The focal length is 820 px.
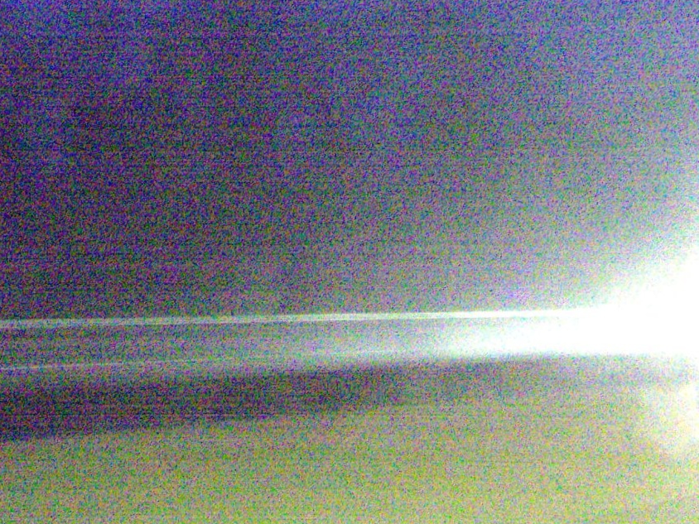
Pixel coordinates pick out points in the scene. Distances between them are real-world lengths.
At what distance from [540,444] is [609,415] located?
0.59 m

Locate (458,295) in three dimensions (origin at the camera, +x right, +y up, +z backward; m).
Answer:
(6.43, -1.94, -51.18)

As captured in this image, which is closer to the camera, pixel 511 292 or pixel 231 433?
pixel 231 433

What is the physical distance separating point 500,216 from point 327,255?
14356 millimetres

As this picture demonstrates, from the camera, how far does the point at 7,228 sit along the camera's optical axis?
34.9 m

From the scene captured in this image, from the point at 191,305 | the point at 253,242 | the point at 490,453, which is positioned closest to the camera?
the point at 490,453

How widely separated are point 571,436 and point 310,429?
1612 millimetres

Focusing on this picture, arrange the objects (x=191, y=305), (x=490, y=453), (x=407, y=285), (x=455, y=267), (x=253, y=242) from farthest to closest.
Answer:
(x=455, y=267), (x=407, y=285), (x=253, y=242), (x=191, y=305), (x=490, y=453)

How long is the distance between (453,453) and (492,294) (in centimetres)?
5106

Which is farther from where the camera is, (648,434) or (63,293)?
(63,293)

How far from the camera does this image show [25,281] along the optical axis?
33344 millimetres

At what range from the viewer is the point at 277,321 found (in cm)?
3672

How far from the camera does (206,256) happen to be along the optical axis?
138 feet

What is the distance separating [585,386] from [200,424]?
2248 mm

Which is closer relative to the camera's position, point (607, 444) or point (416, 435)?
point (416, 435)

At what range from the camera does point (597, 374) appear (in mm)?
4940

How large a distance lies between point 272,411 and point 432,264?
50.7 metres

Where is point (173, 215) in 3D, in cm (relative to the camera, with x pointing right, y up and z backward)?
(-986, 253, -4481)

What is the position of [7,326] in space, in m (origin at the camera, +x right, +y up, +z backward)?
(-12.66, -2.31, -28.82)

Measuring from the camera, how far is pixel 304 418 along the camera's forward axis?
327 centimetres

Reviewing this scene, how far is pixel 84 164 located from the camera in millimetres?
51143

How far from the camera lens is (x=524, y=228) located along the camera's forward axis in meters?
56.5

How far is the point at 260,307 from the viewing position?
4074 cm
